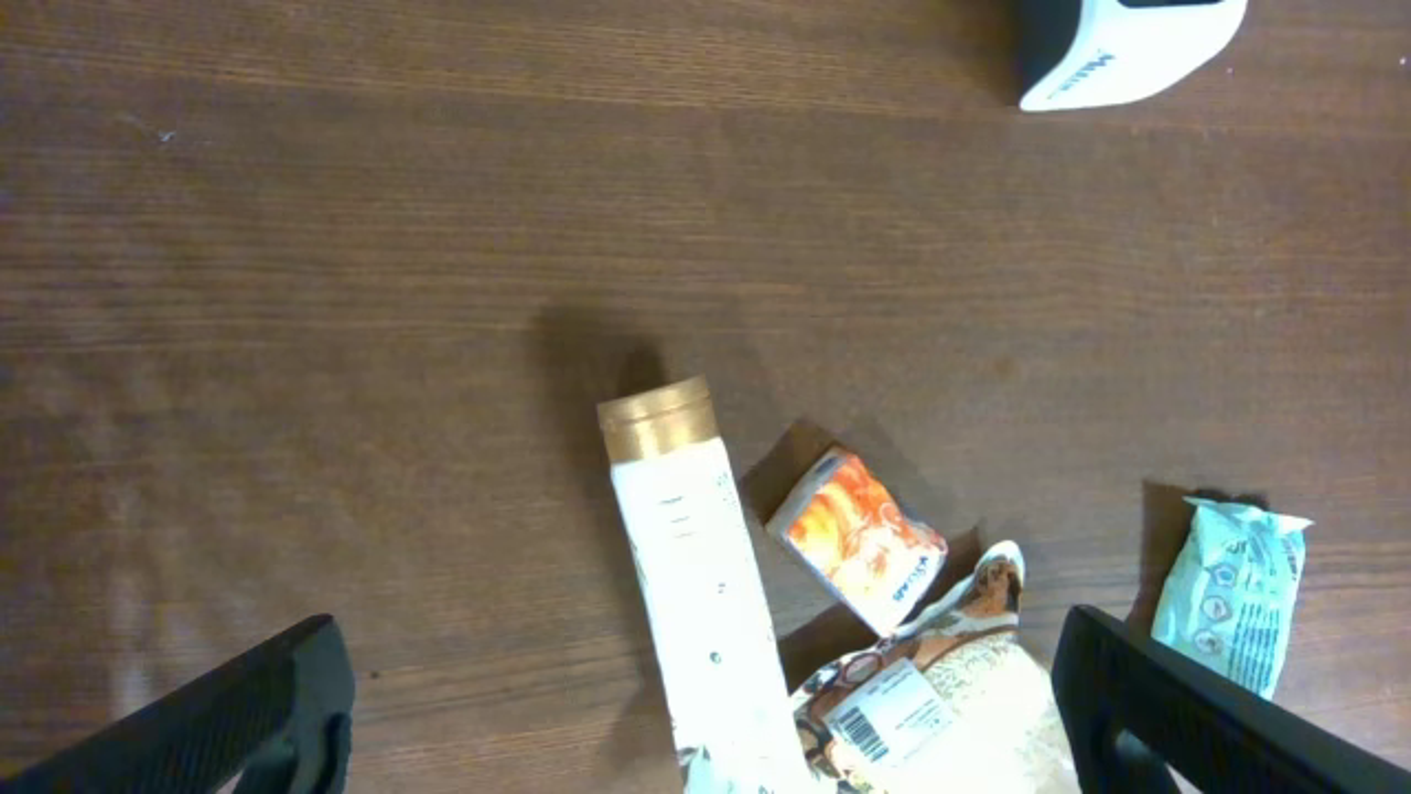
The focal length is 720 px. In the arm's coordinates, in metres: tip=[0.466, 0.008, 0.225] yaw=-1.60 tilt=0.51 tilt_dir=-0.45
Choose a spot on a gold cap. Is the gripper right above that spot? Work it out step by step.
Gold cap: pixel (658, 420)
Going straight down, the gripper lands at: (590, 472)
Error right in the picture ≈ 0.023 m
Error up in the picture ≈ 0.025 m
Picture right, in the arm's axes = (cos(yaw), sin(yaw)) = (cos(-1.60), sin(-1.60)) = (-0.029, -1.000)
Picture up, in the arm's axes = (-sin(yaw), cos(yaw)) = (1.000, -0.029)
Move = error right × picture right + error up × picture up = 0.023 × (-0.029, -1.000) + 0.025 × (1.000, -0.029) = (0.024, -0.024) m
Goal = tip + move = (0.466, 0.008) + (0.024, -0.024) = (0.490, -0.016) m
Distance to move = √(0.024² + (-0.024)²) = 0.034 m
Lined up (within 0.02 m)? 0.034 ≥ 0.02, so no
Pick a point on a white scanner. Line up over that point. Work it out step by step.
White scanner: pixel (1110, 51)
Going straight down, the gripper lands at: (590, 472)
Error right in the picture ≈ 0.223 m
Error up in the picture ≈ 0.191 m
Picture right, in the arm's axes = (cos(yaw), sin(yaw)) = (cos(-1.60), sin(-1.60)) = (-0.029, -1.000)
Picture up, in the arm's axes = (-sin(yaw), cos(yaw)) = (1.000, -0.029)
Move = error right × picture right + error up × picture up = 0.223 × (-0.029, -1.000) + 0.191 × (1.000, -0.029) = (0.185, -0.229) m
Goal = tip + move = (0.466, 0.008) + (0.185, -0.229) = (0.651, -0.221) m
Distance to move = √(0.185² + (-0.229)²) = 0.294 m
Lined up before moving (within 0.02 m)? 0.294 ≥ 0.02, so no
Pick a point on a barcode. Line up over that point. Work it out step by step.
Barcode: pixel (854, 726)
Going straight down, the gripper lands at: (590, 472)
Error right in the picture ≈ 0.117 m
Error up in the picture ≈ -0.113 m
Picture right, in the arm's axes = (cos(yaw), sin(yaw)) = (cos(-1.60), sin(-1.60)) = (-0.029, -1.000)
Picture up, in the arm's axes = (-sin(yaw), cos(yaw)) = (1.000, -0.029)
Move = error right × picture right + error up × picture up = 0.117 × (-0.029, -1.000) + (-0.113) × (1.000, -0.029) = (-0.116, -0.114) m
Goal = tip + move = (0.466, 0.008) + (-0.116, -0.114) = (0.350, -0.106) m
Distance to move = √((-0.116)² + (-0.114)²) = 0.163 m
Lined up before moving (within 0.02 m)? 0.163 ≥ 0.02, so no
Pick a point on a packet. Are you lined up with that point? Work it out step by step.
Packet: pixel (1222, 620)
Going straight down, the gripper lands at: (590, 472)
Error right in the picture ≈ 0.329 m
Error up in the picture ≈ -0.079 m
Picture right, in the arm's axes = (cos(yaw), sin(yaw)) = (cos(-1.60), sin(-1.60)) = (-0.029, -1.000)
Picture up, in the arm's axes = (-sin(yaw), cos(yaw)) = (1.000, -0.029)
Move = error right × picture right + error up × picture up = 0.329 × (-0.029, -1.000) + (-0.079) × (1.000, -0.029) = (-0.089, -0.327) m
Goal = tip + move = (0.466, 0.008) + (-0.089, -0.327) = (0.377, -0.319) m
Distance to move = √((-0.089)² + (-0.327)²) = 0.339 m
Lined up (within 0.02 m)? 0.339 ≥ 0.02, so no
